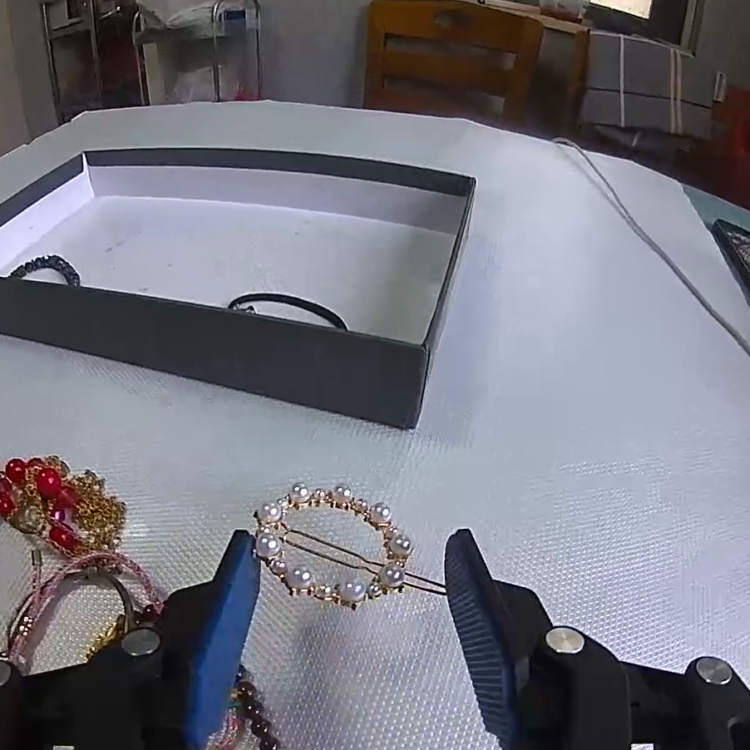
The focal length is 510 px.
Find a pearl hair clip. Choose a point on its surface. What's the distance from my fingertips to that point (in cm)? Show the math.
Where the fingertips would meet: at (352, 562), depth ≈ 12.9 cm
Pearl hair clip: at (388, 572), depth ≈ 13.0 cm
Ahead = object depth - fingertip depth = 13.0 - 12.9 = 0.1 cm
Right of the fingertips ≈ 0.9 cm
Down from the fingertips ≈ 0.3 cm
Total distance = sqrt(ahead^2 + right^2 + down^2) = sqrt(0.1^2 + 0.9^2 + 0.3^2) = 1.0 cm
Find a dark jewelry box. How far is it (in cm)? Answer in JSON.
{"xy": [167, 234], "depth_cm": 29.3}
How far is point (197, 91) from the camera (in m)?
1.012
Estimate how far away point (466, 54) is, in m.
0.938
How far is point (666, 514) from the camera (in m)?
0.169
